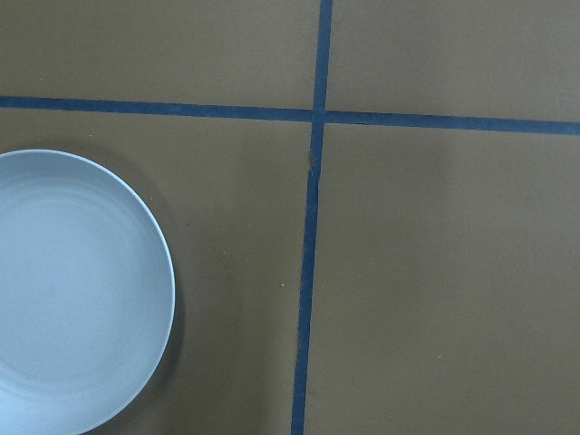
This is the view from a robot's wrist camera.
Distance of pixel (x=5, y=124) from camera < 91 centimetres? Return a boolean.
True
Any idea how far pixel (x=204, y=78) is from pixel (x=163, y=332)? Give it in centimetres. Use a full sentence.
The estimated distance from pixel (x=163, y=332) to pixel (x=204, y=78) is 21.2 centimetres.
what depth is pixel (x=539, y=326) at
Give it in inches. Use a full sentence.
Along the camera's viewing axis, pixel (x=539, y=326) is 13.2 inches out.
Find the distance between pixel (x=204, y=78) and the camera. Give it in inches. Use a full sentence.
Seen from the camera, pixel (x=204, y=78) lies at a depth of 14.0 inches.
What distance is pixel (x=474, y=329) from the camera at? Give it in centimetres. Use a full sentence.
The camera is separated from pixel (x=474, y=329) by 33.7 centimetres.
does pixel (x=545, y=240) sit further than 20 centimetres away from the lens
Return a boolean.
True
